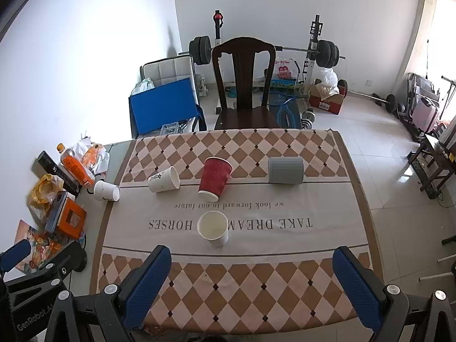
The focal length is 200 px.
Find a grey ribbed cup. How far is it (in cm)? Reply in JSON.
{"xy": [285, 169], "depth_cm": 56.1}
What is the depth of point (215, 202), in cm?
58.7
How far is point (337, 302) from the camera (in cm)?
42.4
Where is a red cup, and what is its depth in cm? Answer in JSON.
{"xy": [216, 168], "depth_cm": 56.1}
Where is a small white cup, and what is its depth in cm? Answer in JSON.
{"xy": [107, 191], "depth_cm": 54.2}
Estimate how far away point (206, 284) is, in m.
0.457
